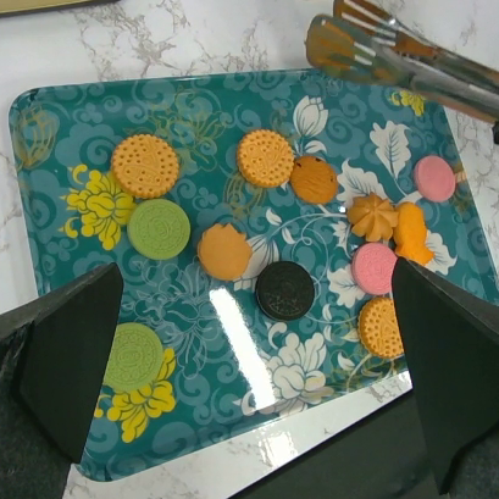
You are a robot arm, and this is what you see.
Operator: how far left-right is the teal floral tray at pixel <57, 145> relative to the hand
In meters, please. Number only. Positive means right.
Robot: -0.141
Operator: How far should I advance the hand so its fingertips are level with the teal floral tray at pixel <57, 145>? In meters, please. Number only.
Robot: 0.173
